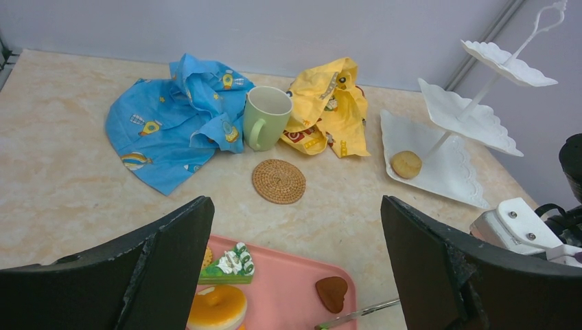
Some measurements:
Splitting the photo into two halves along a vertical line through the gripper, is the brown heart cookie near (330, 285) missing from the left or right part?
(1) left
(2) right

1

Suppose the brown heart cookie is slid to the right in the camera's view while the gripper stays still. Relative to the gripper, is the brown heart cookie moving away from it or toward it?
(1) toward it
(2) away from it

2

